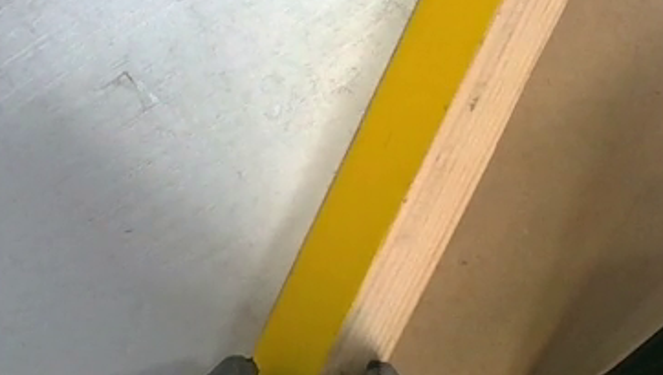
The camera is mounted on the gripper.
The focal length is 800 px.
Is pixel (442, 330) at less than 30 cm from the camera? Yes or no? yes
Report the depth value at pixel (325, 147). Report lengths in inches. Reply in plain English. The camera is separated from pixel (325, 147) by 5.9 in.
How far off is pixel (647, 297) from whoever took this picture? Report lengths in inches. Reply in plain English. The range from the camera to pixel (647, 297) is 8.4 in.
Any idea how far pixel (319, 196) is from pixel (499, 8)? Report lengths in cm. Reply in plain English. The distance of pixel (319, 196) from pixel (499, 8) is about 4.6 cm.
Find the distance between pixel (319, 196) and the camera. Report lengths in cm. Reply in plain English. In this image, the depth of pixel (319, 196) is roughly 15.2 cm.
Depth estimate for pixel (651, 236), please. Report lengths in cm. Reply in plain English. The estimated depth of pixel (651, 236) from the camera is 20.4 cm.
